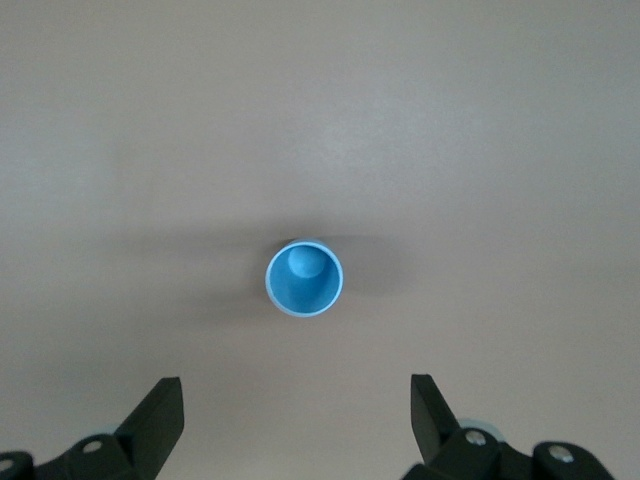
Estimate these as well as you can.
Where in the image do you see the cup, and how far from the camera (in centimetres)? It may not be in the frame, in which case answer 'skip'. (304, 279), 49.1 cm
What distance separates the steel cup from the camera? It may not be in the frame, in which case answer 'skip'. skip
